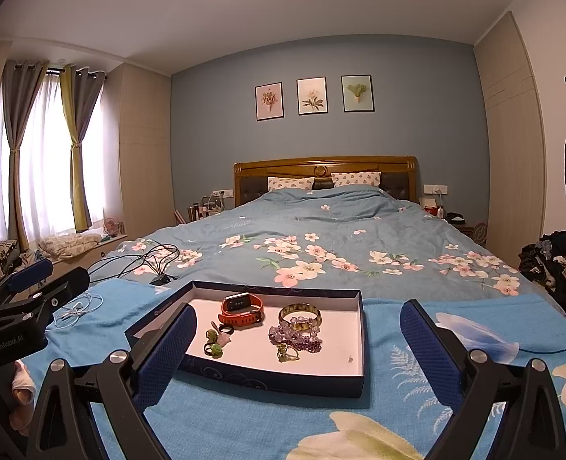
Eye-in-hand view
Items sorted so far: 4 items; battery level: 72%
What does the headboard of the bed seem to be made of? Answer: Mostly brown wood
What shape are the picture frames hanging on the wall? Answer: The picture frames are rectangular.
How far away does pixel (451, 206) sit from the point where this was shot? Tell me briefly. Answer: Along the camera's viewing axis, pixel (451, 206) is 2.06 meters out.
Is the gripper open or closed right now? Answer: It's open
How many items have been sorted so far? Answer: So far, 4 items have been sorted.
